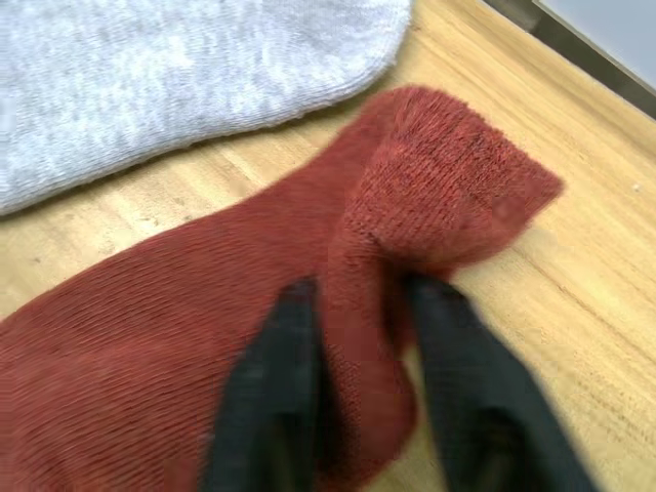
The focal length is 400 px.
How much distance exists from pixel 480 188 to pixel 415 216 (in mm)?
18

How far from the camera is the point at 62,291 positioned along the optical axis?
0.10 m

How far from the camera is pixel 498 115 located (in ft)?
0.47

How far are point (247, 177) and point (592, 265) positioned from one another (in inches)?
4.52

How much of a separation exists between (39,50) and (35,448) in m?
0.12

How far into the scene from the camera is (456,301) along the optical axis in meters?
0.08

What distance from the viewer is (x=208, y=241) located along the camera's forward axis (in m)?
0.10

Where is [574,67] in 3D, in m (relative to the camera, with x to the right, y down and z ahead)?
(0.094, -0.068, 0.152)

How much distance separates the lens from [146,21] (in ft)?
0.45

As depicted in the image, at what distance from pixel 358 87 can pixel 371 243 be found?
0.08m

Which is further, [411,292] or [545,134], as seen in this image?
[545,134]

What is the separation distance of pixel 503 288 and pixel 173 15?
144 mm

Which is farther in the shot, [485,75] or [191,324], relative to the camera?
[485,75]

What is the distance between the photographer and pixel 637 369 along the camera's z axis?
0.387 feet

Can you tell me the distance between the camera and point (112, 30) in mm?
136

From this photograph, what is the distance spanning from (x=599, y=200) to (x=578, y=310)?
0.04 metres

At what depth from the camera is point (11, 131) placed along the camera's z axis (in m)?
0.12

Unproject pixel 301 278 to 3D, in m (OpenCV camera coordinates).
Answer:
(-0.007, 0.008, 0.095)

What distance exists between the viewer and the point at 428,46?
148 millimetres

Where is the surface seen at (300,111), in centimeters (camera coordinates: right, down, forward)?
(-1.0, -4.5, 13.5)
